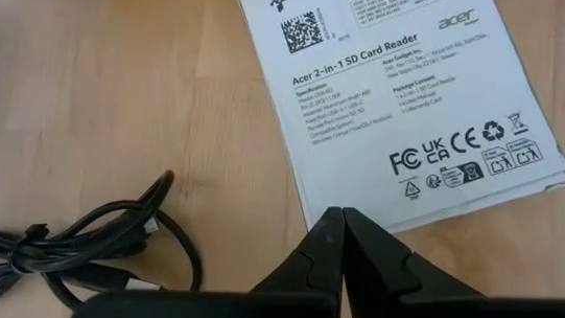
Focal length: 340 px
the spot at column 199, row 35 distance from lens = 15.2 centimetres.
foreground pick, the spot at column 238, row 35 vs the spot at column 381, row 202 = The spot at column 381, row 202.
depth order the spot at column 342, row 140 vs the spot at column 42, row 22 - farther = The spot at column 42, row 22.
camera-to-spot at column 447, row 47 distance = 11.6 centimetres.
